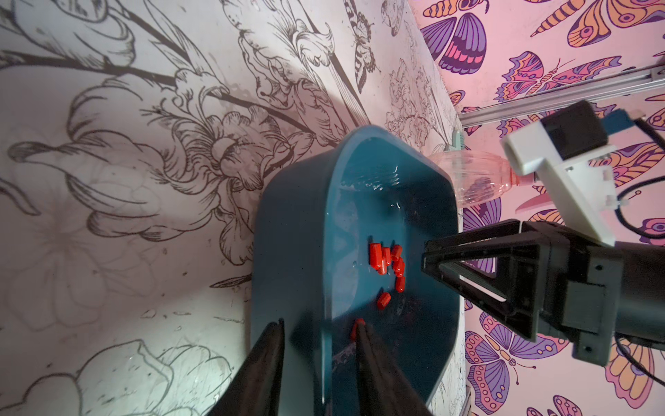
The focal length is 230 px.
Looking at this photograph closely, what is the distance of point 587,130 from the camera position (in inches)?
5.47

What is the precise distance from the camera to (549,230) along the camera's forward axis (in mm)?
166

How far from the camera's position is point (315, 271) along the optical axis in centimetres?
8.4

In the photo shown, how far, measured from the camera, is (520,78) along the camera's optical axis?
0.560 metres

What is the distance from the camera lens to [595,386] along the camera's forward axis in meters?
0.508

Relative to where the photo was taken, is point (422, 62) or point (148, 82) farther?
point (422, 62)

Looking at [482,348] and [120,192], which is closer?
[120,192]

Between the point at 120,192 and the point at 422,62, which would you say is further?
the point at 422,62

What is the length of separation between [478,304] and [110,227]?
0.231m

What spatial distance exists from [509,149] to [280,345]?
18.4 cm

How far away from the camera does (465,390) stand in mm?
618

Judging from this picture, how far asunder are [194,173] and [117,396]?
8.9 centimetres

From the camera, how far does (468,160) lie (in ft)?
1.058

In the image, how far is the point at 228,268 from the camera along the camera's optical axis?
4.94 inches

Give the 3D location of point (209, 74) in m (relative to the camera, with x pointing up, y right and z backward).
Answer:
(0.063, -0.058, -0.122)

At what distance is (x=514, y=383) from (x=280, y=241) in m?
0.809

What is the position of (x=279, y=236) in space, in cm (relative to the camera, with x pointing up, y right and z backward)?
(-1.4, -1.9, -10.8)
